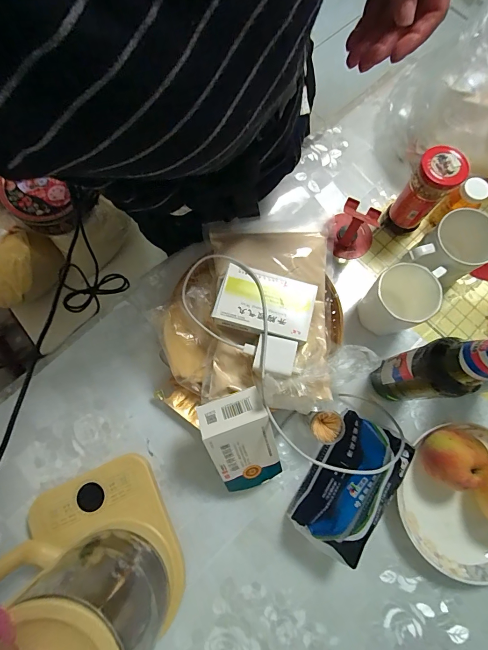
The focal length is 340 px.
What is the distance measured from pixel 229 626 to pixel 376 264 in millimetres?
582

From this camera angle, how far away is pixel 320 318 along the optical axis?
496mm

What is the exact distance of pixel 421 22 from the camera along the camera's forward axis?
0.921 feet

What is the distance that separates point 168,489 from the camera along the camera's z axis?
0.494 meters

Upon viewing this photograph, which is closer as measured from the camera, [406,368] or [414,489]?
[406,368]

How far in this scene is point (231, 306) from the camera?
0.443 meters

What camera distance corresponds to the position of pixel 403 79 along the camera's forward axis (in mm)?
631

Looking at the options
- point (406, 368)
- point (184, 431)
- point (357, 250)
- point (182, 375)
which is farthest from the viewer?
point (357, 250)

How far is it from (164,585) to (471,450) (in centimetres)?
41.3

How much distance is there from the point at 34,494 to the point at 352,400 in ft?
1.592

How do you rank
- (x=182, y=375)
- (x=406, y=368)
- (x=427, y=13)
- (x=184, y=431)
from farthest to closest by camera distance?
(x=184, y=431)
(x=182, y=375)
(x=406, y=368)
(x=427, y=13)

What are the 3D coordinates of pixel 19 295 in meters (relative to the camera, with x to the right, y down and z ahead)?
(-0.507, -0.066, 0.766)

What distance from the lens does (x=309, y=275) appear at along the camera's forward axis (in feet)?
1.666

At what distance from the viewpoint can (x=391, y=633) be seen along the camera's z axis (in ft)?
1.493

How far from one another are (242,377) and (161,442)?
165 millimetres

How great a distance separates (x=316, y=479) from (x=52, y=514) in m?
0.359

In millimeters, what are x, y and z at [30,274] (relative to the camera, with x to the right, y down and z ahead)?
(-495, -117, 783)

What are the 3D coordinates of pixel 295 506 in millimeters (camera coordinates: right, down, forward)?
(71, 253, 472)

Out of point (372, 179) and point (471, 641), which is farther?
point (372, 179)

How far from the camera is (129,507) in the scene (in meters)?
0.456

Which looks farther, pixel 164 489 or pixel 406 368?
pixel 164 489

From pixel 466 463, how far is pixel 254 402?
0.283m

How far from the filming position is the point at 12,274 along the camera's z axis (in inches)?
30.07
